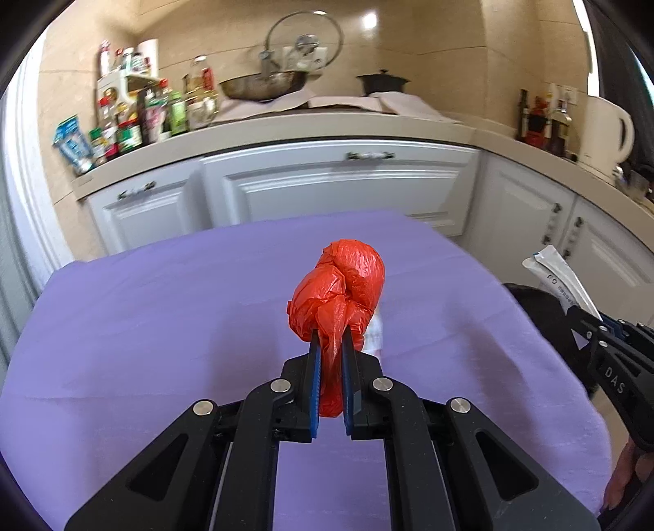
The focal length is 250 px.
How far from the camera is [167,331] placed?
0.715 ft

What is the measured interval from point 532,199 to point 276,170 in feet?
2.210

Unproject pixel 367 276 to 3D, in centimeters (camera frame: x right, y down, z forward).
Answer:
(1.9, 0.1, 13.1)

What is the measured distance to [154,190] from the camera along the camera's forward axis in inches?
19.27

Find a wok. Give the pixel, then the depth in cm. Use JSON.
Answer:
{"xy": [261, 86], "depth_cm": 56.7}

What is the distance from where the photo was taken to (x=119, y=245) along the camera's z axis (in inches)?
20.88

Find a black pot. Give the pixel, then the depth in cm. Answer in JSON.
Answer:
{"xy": [382, 84], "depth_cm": 69.0}

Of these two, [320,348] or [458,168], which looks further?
[458,168]

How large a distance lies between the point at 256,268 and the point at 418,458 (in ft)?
0.936

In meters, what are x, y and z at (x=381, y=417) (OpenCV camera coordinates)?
(0.016, 0.044, 0.066)

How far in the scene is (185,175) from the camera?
1.623ft

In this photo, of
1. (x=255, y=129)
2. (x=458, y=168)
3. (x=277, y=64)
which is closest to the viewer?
(x=255, y=129)

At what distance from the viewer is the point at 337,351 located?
0.106m

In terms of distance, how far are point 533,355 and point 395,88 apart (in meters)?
0.915

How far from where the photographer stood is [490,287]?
0.858 ft

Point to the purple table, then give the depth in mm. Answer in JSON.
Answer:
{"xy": [163, 319], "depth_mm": 231}

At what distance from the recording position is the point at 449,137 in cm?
59.3

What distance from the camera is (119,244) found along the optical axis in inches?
20.80

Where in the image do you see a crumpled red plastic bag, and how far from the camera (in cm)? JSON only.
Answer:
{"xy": [339, 290], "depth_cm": 12.5}

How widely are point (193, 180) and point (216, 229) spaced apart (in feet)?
0.808

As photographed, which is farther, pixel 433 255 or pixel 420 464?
pixel 433 255
